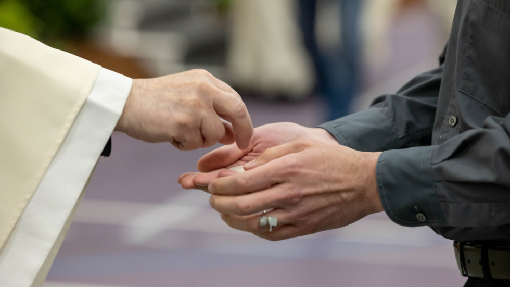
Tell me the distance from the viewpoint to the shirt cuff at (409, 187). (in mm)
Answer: Approximately 761 mm.
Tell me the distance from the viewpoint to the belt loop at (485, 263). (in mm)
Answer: Approximately 793 mm.
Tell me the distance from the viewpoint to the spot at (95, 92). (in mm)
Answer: Approximately 820 mm.
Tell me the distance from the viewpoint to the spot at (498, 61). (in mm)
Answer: Approximately 773 mm.
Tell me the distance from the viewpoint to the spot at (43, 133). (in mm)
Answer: Approximately 792 mm.
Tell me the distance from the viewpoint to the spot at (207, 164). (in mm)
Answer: Approximately 954 mm.
